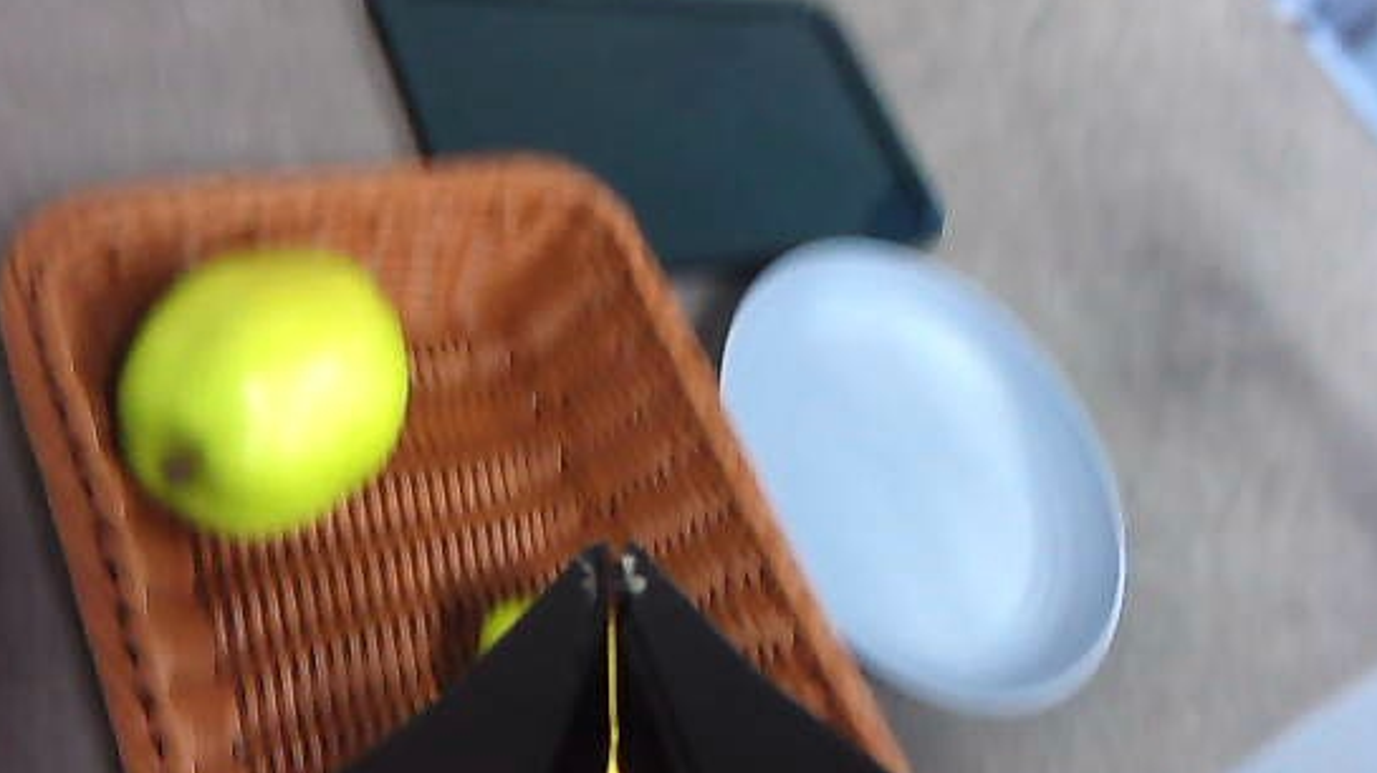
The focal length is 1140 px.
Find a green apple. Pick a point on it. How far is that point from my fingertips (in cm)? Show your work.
Where the fingertips would meet: at (612, 584), depth: about 13.3 cm
Green apple: at (261, 390), depth: about 28.5 cm
Ahead = object depth - fingertip depth = 28.5 - 13.3 = 15.2 cm
Right of the fingertips: about -8.7 cm
Down from the fingertips: about -1.8 cm
Straight-line distance = sqrt(ahead^2 + right^2 + down^2) = sqrt(15.2^2 + (-8.7)^2 + (-1.8)^2) = 17.6 cm
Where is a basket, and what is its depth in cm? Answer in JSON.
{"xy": [547, 402], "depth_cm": 40.5}
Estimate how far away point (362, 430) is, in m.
0.30
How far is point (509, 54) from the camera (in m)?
0.49
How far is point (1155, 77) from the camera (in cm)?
77.9
